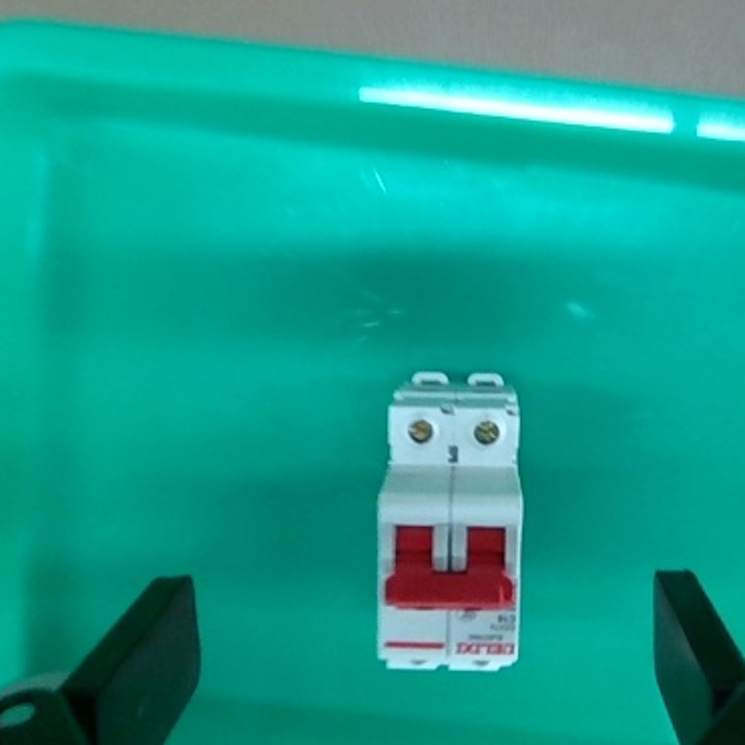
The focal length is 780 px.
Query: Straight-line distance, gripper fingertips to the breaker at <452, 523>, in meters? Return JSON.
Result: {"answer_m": 0.032}
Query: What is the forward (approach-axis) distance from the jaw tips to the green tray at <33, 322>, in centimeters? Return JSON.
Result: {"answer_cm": 9.4}
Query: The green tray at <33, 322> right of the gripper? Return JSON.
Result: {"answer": false}
